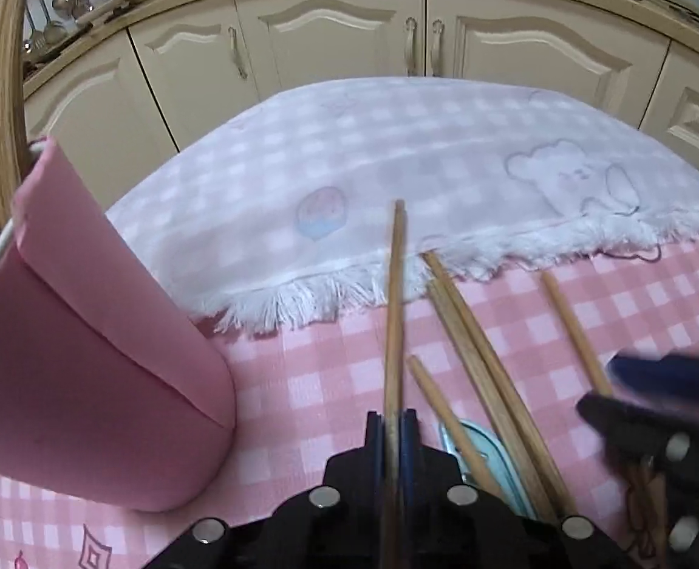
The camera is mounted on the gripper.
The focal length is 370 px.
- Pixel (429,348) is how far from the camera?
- 13.7 cm
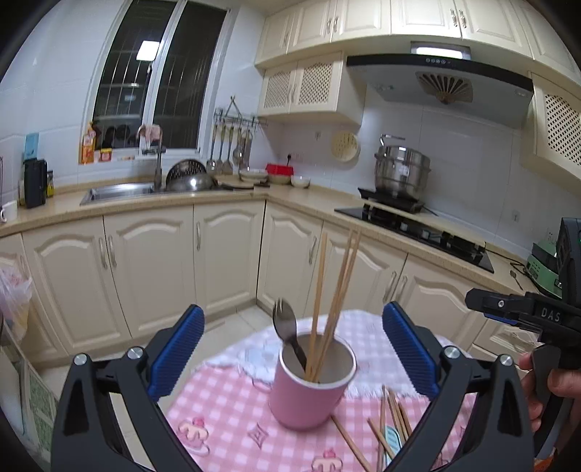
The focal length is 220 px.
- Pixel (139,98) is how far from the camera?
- 96.3 cm
